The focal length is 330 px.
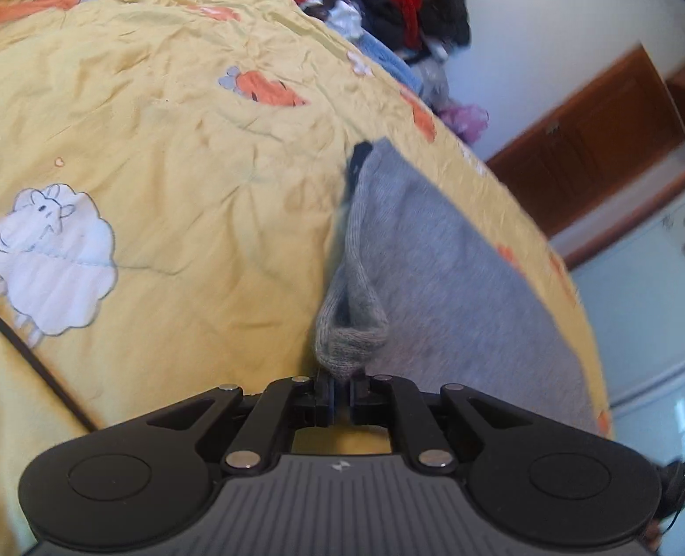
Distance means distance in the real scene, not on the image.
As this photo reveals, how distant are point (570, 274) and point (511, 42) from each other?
1650 millimetres

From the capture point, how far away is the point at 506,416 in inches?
2.93

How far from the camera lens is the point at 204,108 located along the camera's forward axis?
7.54 inches

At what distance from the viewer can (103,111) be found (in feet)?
0.441

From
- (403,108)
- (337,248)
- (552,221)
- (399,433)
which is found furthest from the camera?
(552,221)

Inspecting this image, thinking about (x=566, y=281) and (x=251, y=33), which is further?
(x=566, y=281)

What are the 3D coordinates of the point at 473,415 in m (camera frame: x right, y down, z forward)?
(0.034, 0.035, 0.074)

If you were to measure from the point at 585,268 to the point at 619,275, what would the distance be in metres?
0.210

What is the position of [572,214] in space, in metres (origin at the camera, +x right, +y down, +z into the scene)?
(1.953, -0.545, 2.246)

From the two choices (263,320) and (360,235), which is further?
(360,235)

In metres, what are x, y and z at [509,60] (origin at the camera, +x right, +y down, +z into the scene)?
(1.182, -1.552, 1.720)

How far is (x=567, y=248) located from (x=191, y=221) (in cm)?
286.4

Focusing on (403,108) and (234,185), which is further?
(403,108)

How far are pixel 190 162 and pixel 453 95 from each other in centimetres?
241.0

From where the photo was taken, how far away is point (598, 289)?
119.9 centimetres

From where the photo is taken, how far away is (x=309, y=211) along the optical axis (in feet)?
0.691

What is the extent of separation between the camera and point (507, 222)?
0.606 m

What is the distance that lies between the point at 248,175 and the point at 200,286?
85 mm

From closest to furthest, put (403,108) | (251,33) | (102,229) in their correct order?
(102,229) < (251,33) < (403,108)

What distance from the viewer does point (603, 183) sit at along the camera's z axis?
196.9 cm

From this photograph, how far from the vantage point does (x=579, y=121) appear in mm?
1761

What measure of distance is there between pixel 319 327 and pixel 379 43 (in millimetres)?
941

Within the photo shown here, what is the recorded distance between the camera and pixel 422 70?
1571mm
